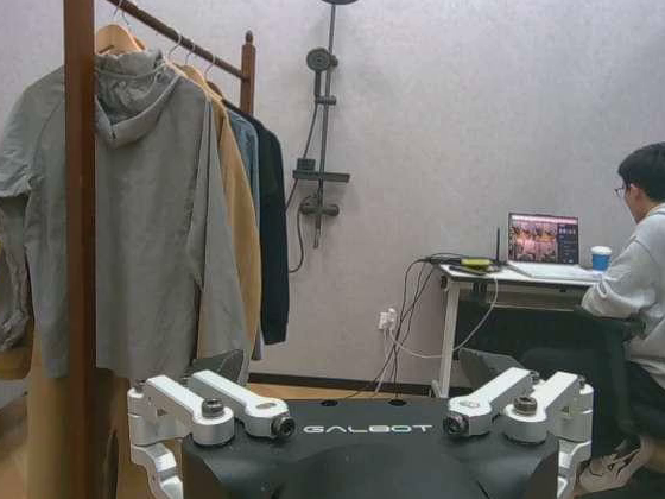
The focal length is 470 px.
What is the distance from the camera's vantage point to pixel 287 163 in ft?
7.748

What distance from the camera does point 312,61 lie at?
2.130 meters

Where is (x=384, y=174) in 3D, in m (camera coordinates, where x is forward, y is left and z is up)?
(2.381, -0.262, 0.382)

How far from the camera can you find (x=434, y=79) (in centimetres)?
232.3

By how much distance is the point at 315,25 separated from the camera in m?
2.299

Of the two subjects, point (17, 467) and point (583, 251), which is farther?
point (583, 251)

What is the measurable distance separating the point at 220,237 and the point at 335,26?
5.733ft

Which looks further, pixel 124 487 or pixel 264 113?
pixel 264 113

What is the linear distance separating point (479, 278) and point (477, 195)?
2.111ft

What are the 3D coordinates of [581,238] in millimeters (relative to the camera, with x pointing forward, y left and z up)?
(2412, -1283, 58)

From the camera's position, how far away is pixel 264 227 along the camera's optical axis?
4.295 ft

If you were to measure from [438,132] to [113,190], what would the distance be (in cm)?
176.1

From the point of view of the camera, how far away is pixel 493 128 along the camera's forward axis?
2.349 m

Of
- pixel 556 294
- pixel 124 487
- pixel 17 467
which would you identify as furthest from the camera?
pixel 556 294

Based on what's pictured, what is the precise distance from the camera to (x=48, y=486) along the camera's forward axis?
3.523 feet

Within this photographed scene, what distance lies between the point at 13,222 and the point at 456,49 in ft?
6.798

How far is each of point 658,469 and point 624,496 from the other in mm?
222

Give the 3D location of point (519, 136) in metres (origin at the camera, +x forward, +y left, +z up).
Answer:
(2.352, -0.939, 0.570)

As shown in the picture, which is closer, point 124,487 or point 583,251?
point 124,487

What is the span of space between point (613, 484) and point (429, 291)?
1098 millimetres

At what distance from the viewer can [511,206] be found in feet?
7.856

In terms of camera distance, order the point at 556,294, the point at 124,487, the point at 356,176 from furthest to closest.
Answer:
the point at 356,176 → the point at 556,294 → the point at 124,487

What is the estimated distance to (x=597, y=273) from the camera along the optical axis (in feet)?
6.870
